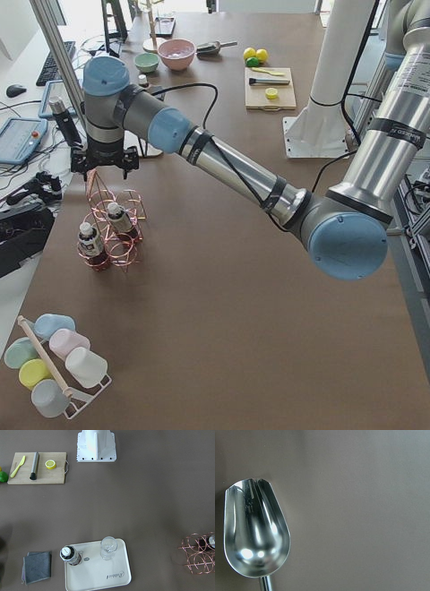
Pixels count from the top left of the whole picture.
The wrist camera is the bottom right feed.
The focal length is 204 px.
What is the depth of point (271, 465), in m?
0.339
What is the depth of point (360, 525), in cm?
35.8
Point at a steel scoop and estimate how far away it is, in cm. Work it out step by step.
Position in the image: (255, 529)
Edges: (257, 479), (257, 577)
Size in pixels = 577 - 479 = 98 px
Physical size: about 14.6 cm
Depth = focal length * physical size / size in pixels = 204 * 14.6 / 98 = 30.4 cm
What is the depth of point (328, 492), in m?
0.351
